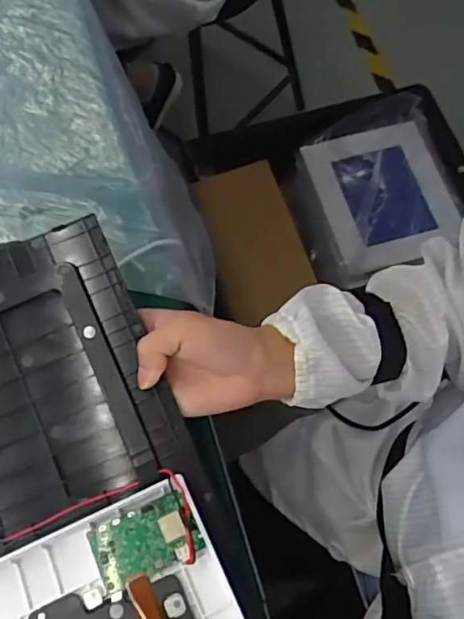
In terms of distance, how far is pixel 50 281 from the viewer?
1.291ft

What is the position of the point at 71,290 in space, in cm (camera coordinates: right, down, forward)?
(-10.8, -1.3, 39.2)

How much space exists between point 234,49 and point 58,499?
1.073 metres

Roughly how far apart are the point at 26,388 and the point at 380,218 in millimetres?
854

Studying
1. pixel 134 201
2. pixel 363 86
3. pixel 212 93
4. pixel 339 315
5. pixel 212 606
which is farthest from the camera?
pixel 363 86

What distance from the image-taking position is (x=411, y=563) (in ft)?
1.479

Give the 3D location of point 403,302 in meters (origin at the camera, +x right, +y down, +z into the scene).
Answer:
(0.129, -0.005, 0.439)

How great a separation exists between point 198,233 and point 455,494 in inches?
12.16

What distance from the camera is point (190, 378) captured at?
0.394 meters

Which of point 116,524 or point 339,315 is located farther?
point 339,315

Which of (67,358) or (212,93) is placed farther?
(212,93)

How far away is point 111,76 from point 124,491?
0.383 m

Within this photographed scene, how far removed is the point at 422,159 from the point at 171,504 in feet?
3.126

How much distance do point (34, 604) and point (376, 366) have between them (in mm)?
276

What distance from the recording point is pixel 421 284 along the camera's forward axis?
43.7cm

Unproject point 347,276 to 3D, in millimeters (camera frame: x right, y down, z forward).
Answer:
(213, -61, 1074)

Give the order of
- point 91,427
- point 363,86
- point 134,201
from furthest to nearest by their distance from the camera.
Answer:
1. point 363,86
2. point 134,201
3. point 91,427

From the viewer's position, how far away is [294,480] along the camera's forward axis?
60.7cm

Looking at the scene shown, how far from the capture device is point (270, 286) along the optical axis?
912mm

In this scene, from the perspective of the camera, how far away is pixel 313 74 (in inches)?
56.51

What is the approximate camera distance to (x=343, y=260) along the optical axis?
107.2cm

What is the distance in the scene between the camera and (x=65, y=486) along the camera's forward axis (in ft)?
1.239

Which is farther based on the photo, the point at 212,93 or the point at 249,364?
the point at 212,93
